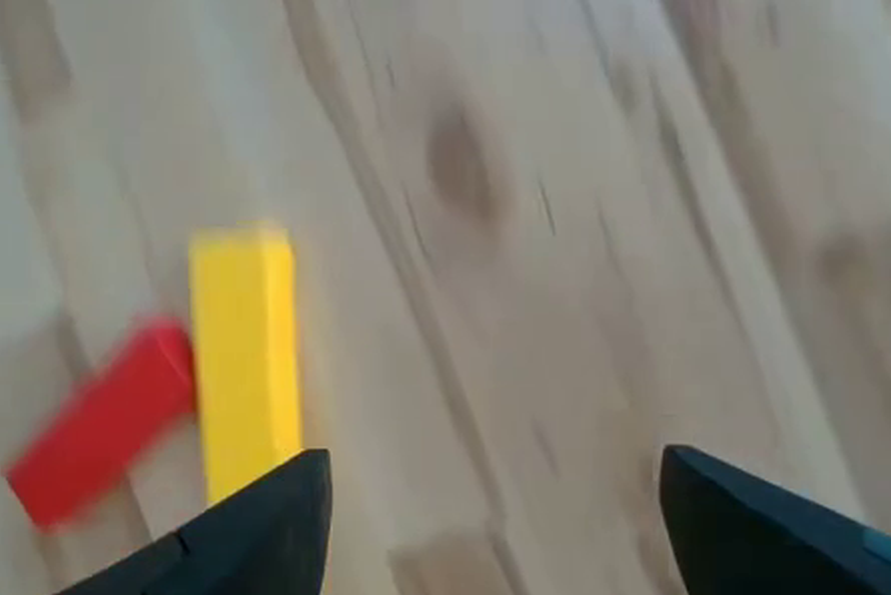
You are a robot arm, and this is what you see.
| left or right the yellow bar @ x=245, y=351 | left |
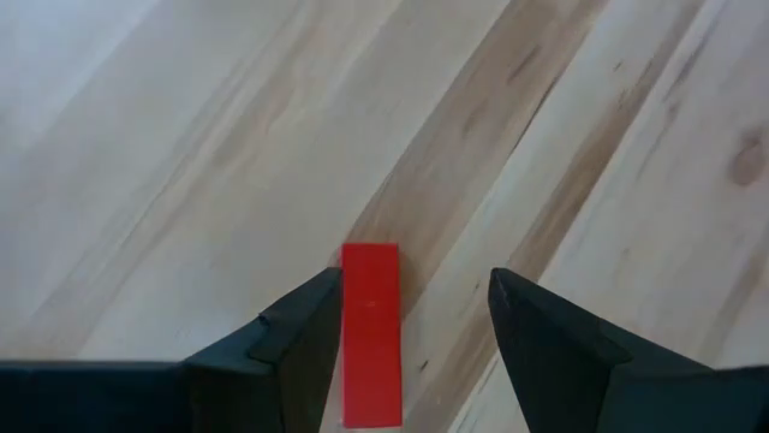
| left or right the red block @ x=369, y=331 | left |
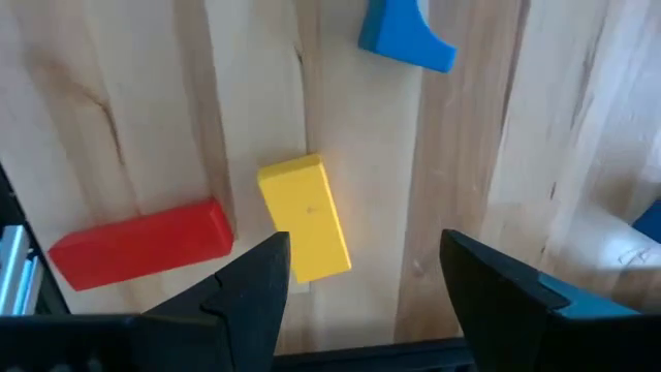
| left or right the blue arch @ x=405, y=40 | right |
